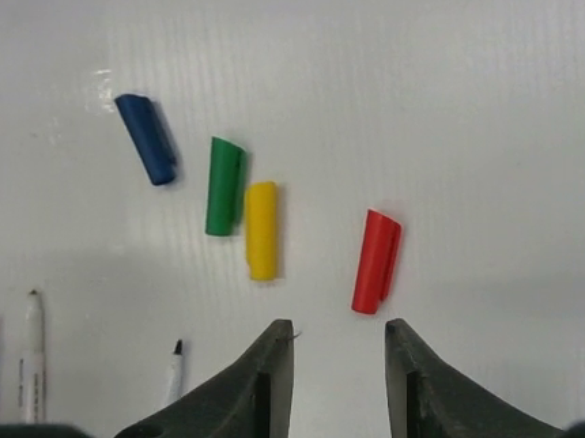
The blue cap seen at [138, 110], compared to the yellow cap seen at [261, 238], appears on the left side in the image.
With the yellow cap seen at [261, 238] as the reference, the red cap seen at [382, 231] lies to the right in the picture.
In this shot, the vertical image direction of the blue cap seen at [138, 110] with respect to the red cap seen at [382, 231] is up.
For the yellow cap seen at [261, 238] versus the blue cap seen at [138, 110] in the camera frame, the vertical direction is down.
